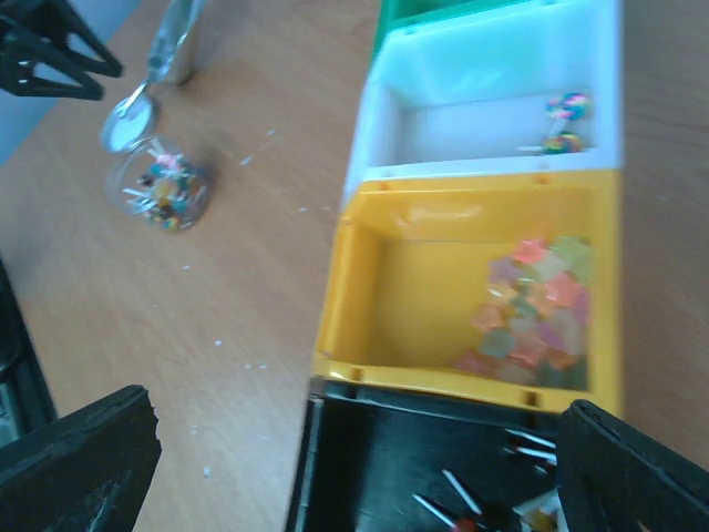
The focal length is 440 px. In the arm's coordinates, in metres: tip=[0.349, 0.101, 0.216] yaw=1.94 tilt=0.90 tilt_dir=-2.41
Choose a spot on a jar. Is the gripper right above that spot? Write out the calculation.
Jar: at (156, 185)
Spot straight below the gripper: (472, 429)
Offset right in the image ≈ -0.291 m
Offset up in the image ≈ 0.221 m
Image right, in the arm's axes = (cos(yaw), sin(yaw)) = (cos(1.94), sin(1.94)) = (-0.361, 0.933)
Image up, in the arm's axes = (-sin(yaw), cos(yaw)) = (-0.933, -0.361)
Move = offset right × image right + offset up × image up = -0.291 × (-0.361, 0.933) + 0.221 × (-0.933, -0.361) = (-0.101, -0.351) m
Target = tip + move = (0.349, 0.101) + (-0.101, -0.351) = (0.248, -0.250) m
Length of the move = √((-0.101)² + (-0.351)²) = 0.365 m
Lined up (within 0.02 m)? 0.365 ≥ 0.02, so no
